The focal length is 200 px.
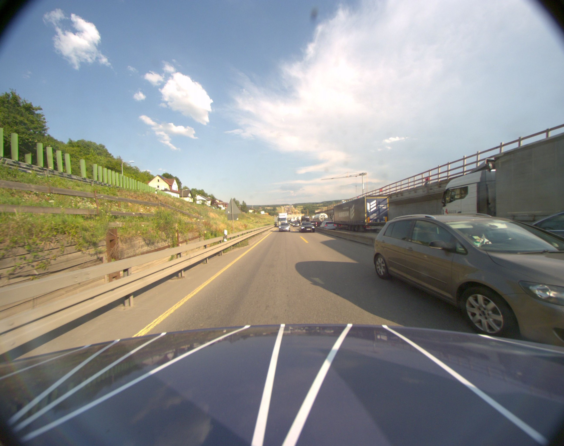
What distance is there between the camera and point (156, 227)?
737cm

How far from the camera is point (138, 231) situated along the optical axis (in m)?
6.53

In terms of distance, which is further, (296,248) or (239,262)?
(296,248)

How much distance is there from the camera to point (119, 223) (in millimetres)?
7165

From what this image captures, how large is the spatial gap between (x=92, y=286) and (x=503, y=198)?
12.7 meters

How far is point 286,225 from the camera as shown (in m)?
32.8

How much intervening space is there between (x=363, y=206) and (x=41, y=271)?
22.7 metres

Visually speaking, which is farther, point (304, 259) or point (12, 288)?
point (304, 259)

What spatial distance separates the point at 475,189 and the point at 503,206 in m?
1.48

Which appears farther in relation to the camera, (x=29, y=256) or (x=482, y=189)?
(x=482, y=189)

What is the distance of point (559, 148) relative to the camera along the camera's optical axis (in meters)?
6.23

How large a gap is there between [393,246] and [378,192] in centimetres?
3117

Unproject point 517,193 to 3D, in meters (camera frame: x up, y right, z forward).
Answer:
(1.17, 8.72, 7.38)

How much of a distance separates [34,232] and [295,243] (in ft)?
40.6

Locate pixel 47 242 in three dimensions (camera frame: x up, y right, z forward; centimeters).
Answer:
(-34, -472, 396)

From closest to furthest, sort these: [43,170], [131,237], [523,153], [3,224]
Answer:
[3,224]
[131,237]
[523,153]
[43,170]

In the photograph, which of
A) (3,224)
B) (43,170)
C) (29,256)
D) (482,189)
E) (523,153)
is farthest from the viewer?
(43,170)

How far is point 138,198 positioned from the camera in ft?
49.6

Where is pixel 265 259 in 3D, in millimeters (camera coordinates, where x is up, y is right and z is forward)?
(-1548, -806, 8912)

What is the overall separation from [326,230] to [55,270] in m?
21.8

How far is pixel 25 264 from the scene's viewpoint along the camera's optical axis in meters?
3.59

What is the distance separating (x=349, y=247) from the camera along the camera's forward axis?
11.7 metres

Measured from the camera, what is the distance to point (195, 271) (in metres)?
7.12
